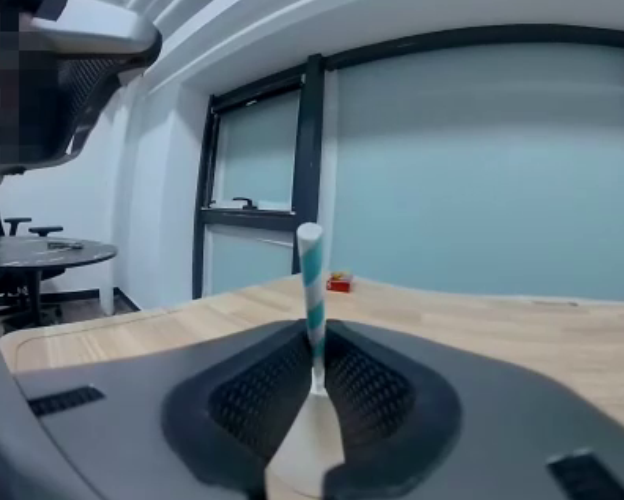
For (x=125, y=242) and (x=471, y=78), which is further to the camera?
(x=125, y=242)

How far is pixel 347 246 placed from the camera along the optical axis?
1.097 meters

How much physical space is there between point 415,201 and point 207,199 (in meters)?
1.329

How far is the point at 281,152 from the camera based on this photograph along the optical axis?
1.219 m

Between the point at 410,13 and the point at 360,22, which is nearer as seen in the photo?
the point at 410,13

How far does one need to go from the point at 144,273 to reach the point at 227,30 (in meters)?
1.714

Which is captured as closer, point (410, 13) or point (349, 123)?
point (410, 13)

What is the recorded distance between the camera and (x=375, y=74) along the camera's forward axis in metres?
0.914

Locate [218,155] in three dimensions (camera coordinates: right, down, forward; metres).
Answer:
(-0.668, -0.645, 1.518)

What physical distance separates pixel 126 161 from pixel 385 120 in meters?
1.974

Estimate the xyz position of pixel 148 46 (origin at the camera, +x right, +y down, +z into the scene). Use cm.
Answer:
(-9.2, -10.5, 8.5)

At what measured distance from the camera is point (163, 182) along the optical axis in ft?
4.388

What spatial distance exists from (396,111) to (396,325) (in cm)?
92.2

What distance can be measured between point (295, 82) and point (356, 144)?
1.650ft

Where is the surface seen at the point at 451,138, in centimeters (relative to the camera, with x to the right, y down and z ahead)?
(56.6, -43.6, 79.5)

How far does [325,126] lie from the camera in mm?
1071

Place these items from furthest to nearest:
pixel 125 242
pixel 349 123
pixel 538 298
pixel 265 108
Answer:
1. pixel 125 242
2. pixel 265 108
3. pixel 349 123
4. pixel 538 298

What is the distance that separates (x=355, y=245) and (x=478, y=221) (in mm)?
529

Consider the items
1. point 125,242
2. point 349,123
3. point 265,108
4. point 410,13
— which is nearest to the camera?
point 410,13

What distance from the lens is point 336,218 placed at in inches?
43.79

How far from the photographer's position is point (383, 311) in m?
0.459

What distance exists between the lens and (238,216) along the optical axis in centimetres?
135.9

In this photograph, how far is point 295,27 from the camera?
77.1 cm
